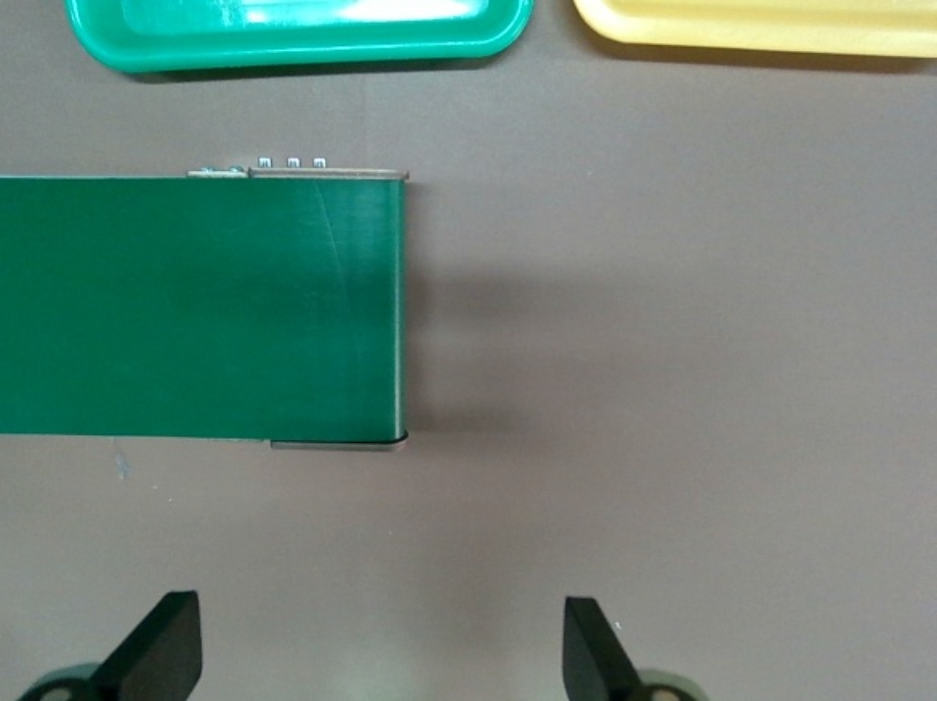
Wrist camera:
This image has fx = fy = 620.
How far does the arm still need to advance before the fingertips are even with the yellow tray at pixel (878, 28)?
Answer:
Close to 19.6 centimeters.
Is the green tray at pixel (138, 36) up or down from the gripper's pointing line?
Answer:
You'd move up.
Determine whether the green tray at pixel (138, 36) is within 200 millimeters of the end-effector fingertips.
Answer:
No.
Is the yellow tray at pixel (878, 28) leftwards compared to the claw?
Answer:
No.
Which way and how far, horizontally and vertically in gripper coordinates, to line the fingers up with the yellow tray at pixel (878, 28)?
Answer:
You'd move 25.7 centimeters right and 23.3 centimeters up.
